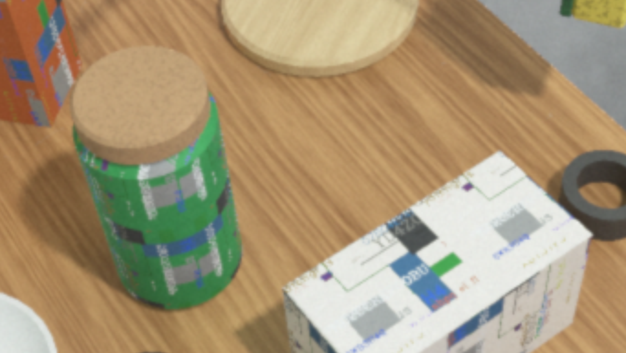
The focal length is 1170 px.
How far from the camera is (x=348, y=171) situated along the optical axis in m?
0.654

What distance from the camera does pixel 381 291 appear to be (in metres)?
0.512

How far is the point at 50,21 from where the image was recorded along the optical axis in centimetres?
66.3

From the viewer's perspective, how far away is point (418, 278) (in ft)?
1.689

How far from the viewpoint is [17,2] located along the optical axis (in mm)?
620

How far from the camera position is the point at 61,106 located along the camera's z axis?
2.282 feet

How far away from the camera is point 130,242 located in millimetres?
555

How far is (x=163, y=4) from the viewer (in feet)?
2.451

